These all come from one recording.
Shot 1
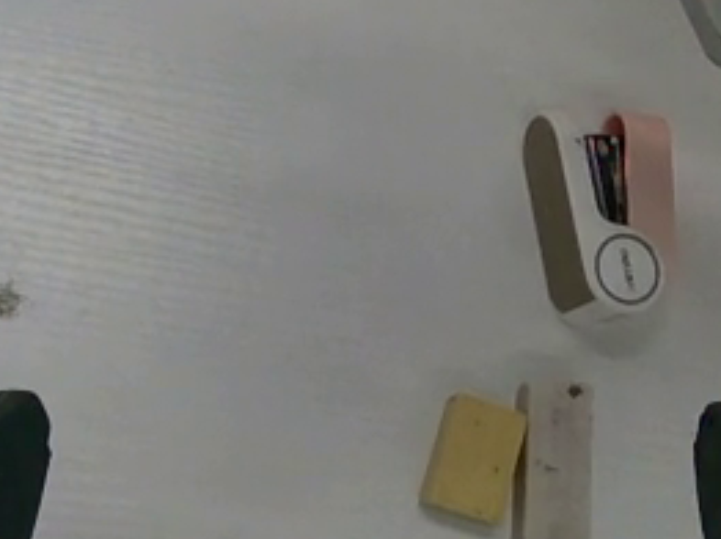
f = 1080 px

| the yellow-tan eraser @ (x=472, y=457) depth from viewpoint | 30 cm |
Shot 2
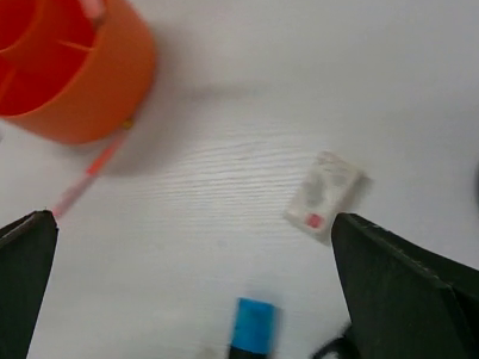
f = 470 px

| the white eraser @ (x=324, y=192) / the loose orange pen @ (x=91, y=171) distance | 21 cm |
